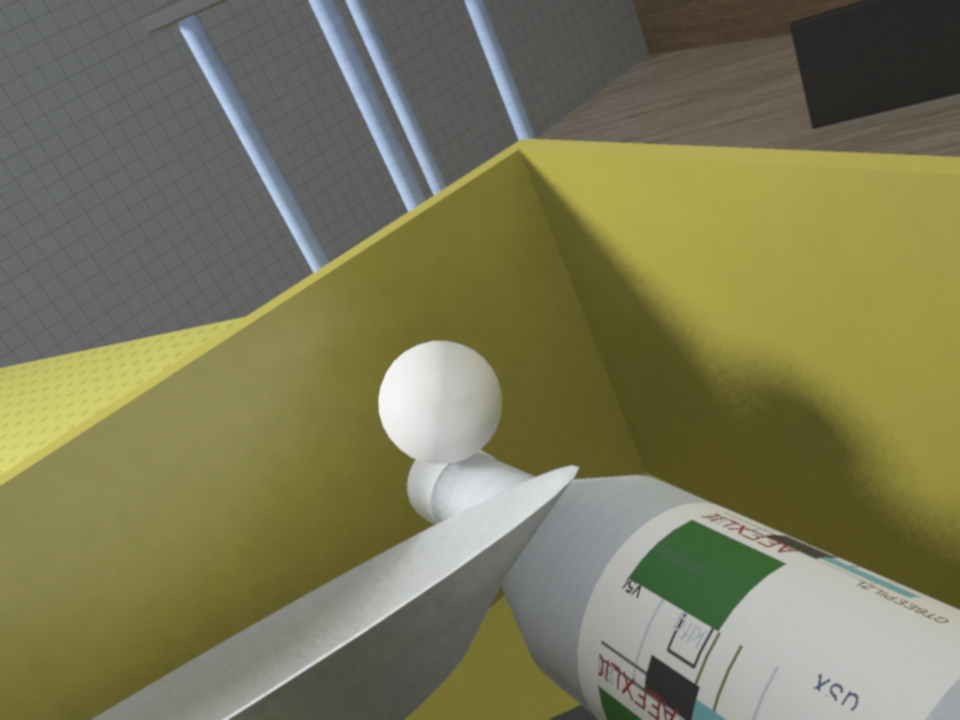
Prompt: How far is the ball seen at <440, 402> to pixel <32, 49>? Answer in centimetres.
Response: The distance is about 255.7 centimetres.

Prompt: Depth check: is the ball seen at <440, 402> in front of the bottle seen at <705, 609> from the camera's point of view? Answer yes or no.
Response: No.

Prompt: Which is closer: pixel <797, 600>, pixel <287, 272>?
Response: Pixel <797, 600>, it seems.

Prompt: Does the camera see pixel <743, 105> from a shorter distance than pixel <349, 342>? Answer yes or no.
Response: No.

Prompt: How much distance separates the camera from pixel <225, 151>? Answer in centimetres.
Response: About 276.0 centimetres from the camera.

